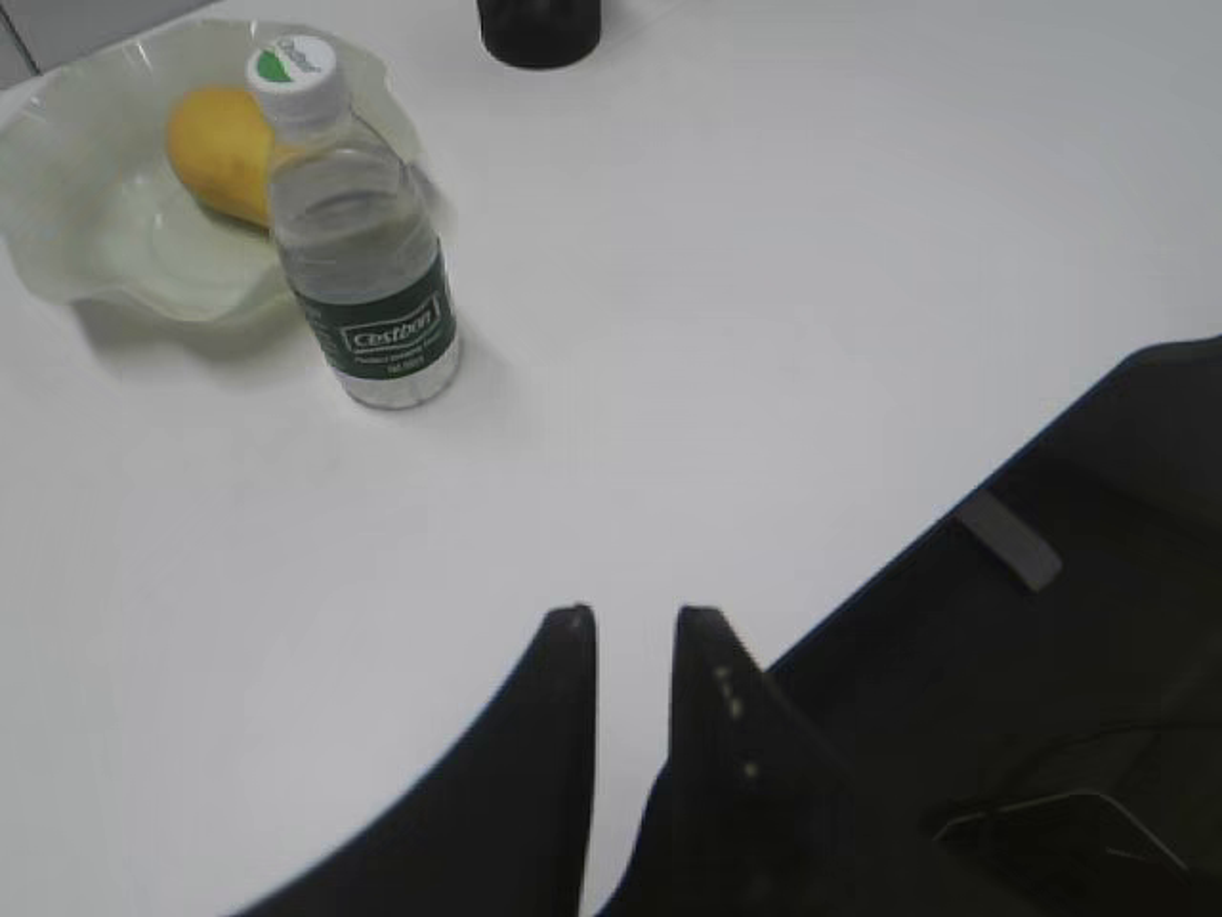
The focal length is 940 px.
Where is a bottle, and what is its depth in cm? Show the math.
Location: (358, 247)
Edge pixels: (277, 248), (419, 193)
Size in pixels = √((419 − 277)² + (248 − 193)²) = 152 px
Real size ≈ 5.9 cm
Depth = focal length × real size ÷ size in pixels = 940 × 5.9 ÷ 152 = 36.5 cm
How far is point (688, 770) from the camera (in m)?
0.10
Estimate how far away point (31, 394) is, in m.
0.45
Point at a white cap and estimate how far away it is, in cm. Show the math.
Location: (294, 77)
Edge pixels: (260, 102), (336, 64)
Size in pixels = √((336 − 260)² + (102 − 64)²) = 85 px
Real size ≈ 2.8 cm
Depth = focal length × real size ÷ size in pixels = 940 × 2.8 ÷ 85 = 31.0 cm
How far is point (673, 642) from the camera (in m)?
0.38
